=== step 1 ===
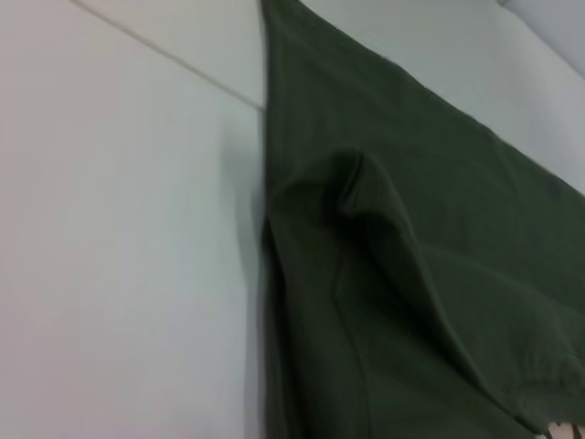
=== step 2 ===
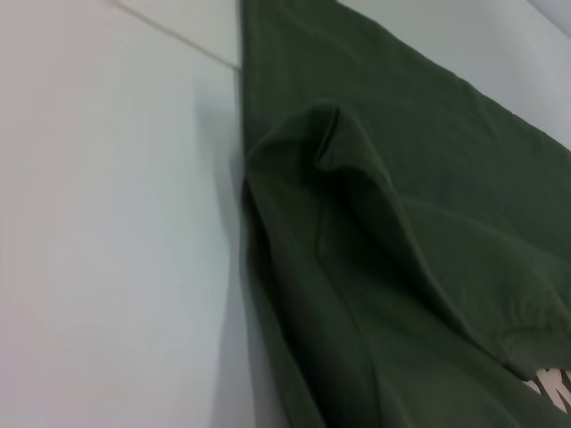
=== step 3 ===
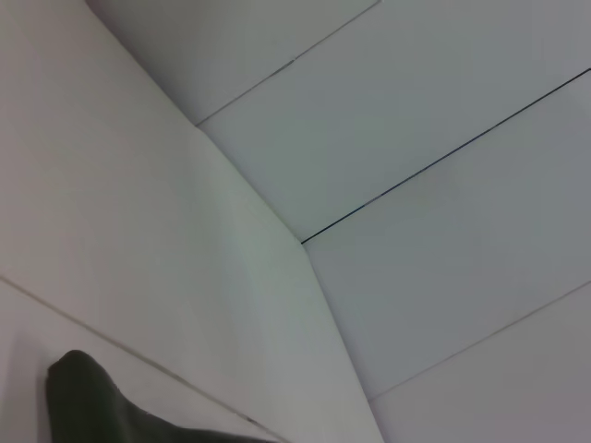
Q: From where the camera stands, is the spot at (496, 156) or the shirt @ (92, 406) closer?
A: The shirt @ (92, 406).
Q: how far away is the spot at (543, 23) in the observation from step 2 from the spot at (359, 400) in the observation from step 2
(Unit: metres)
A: 0.893 m.
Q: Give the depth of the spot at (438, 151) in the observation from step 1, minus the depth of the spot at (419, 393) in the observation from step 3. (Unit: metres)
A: -0.507 m.
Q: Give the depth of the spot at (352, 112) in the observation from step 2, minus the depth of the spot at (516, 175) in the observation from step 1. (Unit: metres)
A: -0.148 m.
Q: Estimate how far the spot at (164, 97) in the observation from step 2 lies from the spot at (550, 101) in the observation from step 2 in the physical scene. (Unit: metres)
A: 0.568 m.
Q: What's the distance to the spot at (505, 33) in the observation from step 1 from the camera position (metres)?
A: 0.782 m.
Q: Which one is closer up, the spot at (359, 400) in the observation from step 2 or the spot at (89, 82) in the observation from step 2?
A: The spot at (359, 400) in the observation from step 2.
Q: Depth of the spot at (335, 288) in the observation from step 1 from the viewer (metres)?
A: 0.271 m.
